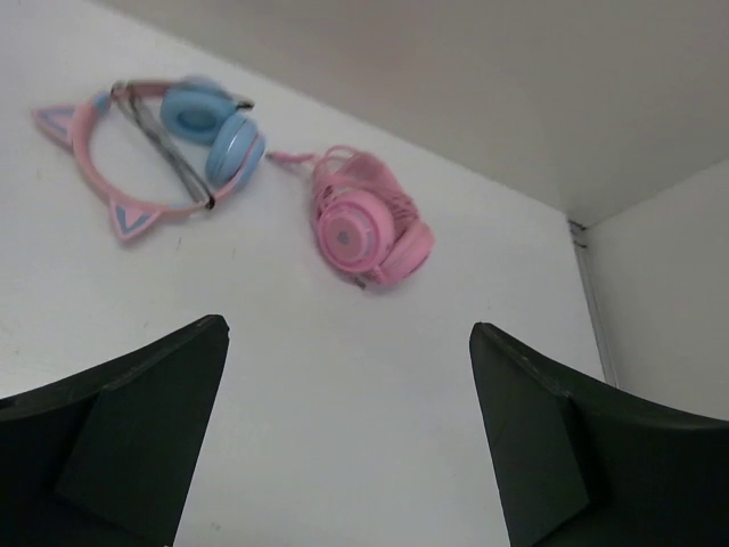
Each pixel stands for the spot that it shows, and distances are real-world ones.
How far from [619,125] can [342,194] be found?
534 mm

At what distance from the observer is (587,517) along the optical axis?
72 mm

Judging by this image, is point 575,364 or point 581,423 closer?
point 581,423

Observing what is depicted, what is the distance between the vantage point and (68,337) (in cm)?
42.3

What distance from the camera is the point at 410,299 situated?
67.3 cm

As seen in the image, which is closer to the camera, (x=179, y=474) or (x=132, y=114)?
(x=179, y=474)

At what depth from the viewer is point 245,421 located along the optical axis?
48.1 cm

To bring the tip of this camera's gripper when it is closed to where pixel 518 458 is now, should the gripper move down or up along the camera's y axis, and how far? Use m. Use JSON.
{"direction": "down", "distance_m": 0.024}

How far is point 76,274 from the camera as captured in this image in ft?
1.472

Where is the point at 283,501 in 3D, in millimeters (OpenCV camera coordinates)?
(-86, 236, 469)

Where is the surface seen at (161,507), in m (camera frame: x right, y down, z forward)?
(-0.047, 0.053, 0.103)

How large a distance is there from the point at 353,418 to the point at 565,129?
0.612 meters

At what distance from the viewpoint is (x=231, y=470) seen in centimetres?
45.5

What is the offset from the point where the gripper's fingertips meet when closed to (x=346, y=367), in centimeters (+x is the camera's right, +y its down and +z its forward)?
(-1.6, 9.8, 42.2)

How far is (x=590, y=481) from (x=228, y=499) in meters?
0.452

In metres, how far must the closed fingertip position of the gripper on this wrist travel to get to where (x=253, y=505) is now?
0.387

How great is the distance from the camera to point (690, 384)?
813 millimetres

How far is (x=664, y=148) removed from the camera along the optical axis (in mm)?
818

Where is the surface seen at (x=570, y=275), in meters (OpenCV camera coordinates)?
(0.432, -0.005, 0.937)

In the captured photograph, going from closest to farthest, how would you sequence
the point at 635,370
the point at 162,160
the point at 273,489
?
the point at 273,489, the point at 162,160, the point at 635,370

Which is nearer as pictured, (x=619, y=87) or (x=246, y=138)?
(x=246, y=138)

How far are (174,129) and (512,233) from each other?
2.062ft

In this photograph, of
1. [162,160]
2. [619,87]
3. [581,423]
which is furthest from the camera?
[619,87]

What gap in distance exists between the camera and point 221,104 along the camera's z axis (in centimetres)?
53.4

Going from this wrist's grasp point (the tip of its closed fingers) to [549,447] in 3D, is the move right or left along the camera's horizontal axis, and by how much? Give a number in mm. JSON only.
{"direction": "right", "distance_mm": 41}

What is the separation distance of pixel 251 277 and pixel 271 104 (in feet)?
0.961

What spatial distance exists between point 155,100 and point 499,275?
608 millimetres
